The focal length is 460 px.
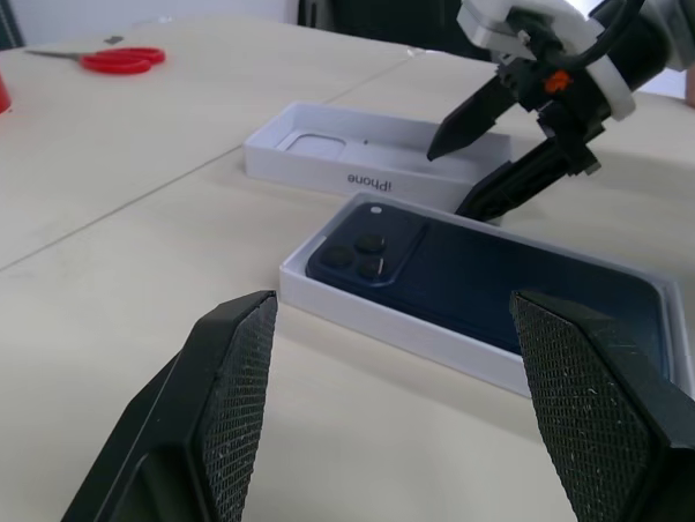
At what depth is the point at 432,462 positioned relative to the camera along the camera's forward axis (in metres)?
0.155

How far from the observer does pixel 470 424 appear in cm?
16.8

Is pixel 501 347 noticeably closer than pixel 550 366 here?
No

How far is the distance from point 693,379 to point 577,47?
0.527ft

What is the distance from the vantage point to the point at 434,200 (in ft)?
0.963

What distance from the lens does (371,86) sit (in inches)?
19.54

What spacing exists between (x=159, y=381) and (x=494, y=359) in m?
0.143

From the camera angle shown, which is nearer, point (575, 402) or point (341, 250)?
point (575, 402)

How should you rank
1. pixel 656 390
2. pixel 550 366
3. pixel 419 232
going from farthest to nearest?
pixel 419 232 → pixel 550 366 → pixel 656 390

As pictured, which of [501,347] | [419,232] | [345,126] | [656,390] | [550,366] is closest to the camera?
[656,390]

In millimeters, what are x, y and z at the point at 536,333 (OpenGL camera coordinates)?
(38, -15, -91)

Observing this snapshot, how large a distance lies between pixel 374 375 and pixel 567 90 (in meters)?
0.177

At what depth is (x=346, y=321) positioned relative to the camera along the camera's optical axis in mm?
206

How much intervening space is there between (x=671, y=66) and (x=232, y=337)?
0.274 metres

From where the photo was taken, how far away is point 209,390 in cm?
6.4

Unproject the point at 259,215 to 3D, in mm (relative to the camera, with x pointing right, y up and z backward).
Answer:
(-54, 28, -282)

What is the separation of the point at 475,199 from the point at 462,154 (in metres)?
0.084

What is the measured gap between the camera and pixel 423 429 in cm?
16.6

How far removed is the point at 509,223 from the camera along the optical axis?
0.918ft

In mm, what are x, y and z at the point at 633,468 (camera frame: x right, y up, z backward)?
(38, -28, -59)

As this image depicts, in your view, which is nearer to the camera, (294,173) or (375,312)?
(375,312)

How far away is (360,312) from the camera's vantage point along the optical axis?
20.3cm

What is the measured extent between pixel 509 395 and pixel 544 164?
13.6cm
